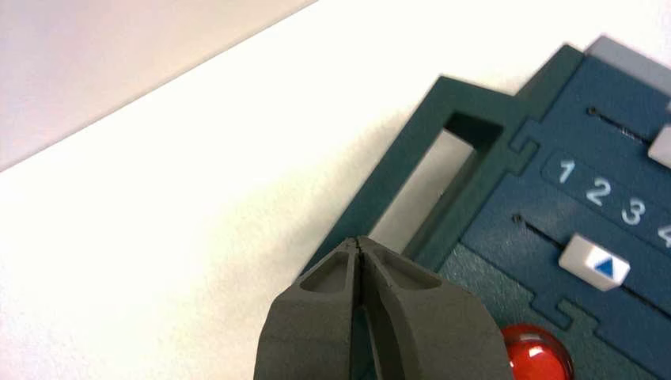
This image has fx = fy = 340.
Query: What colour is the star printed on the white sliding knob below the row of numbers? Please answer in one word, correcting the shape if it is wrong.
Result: Triangle
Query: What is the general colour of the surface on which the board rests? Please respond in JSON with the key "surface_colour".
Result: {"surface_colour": "white"}
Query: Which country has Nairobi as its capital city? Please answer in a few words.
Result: Kenya
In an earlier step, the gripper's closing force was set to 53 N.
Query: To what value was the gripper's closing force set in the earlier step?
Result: 53 N
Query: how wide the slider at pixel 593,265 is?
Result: 0.015 m
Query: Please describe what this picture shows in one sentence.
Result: A dark gripper is positioned above a dark blue-green board with a carrying handle, white sliding knobs, printed numerals and a shiny red rounded part, all on a pale surface.
